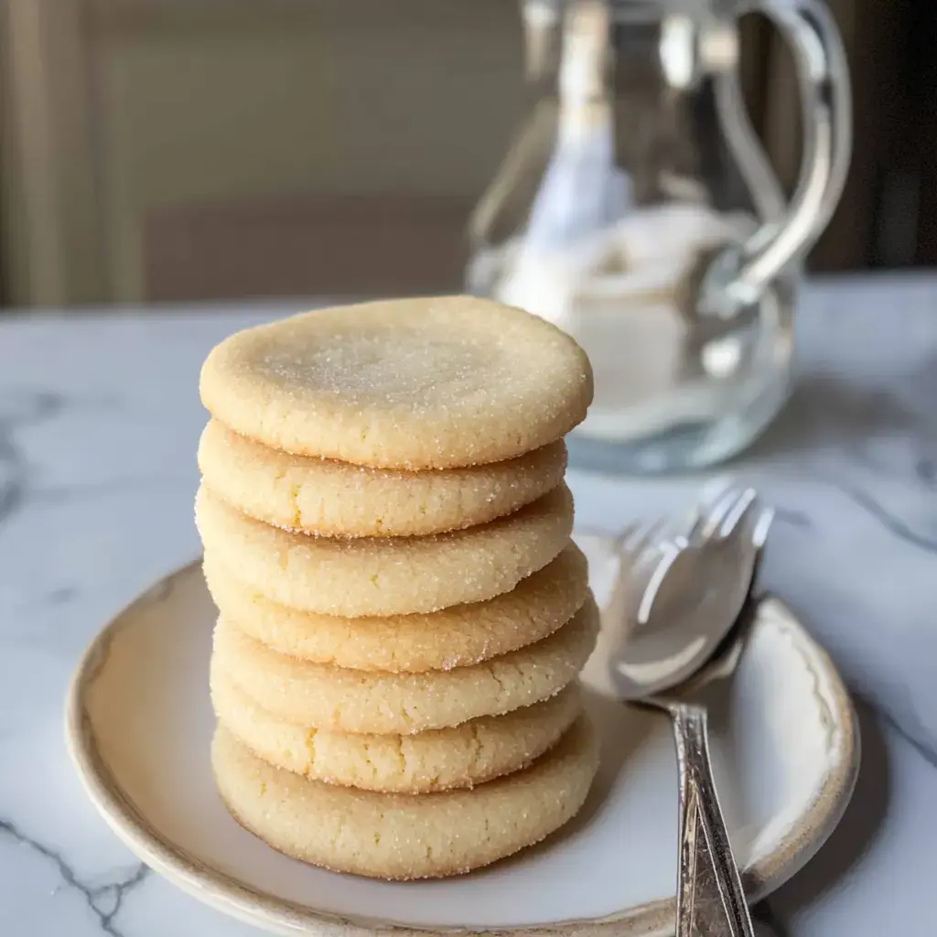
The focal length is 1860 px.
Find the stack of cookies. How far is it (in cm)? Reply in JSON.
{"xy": [397, 583], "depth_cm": 31.9}
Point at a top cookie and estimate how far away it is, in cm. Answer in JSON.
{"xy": [403, 383], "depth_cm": 33.5}
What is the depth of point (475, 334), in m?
0.362
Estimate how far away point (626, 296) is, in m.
0.476
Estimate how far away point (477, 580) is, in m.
0.321
